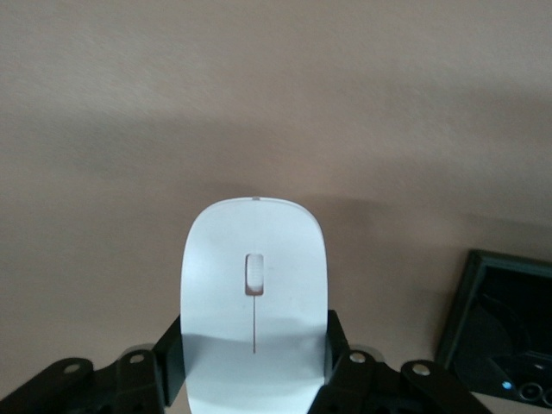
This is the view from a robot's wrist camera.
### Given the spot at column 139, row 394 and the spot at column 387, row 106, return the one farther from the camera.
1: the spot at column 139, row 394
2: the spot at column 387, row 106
2

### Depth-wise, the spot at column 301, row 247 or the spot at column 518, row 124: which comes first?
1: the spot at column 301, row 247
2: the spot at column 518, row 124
1

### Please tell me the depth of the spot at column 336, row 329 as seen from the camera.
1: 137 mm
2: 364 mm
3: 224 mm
1

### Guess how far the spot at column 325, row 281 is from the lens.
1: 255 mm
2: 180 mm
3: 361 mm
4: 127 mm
4

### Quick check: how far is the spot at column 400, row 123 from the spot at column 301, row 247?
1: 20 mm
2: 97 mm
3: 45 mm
2

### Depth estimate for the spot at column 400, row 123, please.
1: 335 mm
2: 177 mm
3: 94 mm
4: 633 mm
2

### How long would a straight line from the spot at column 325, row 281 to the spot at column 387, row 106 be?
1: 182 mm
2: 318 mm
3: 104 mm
3

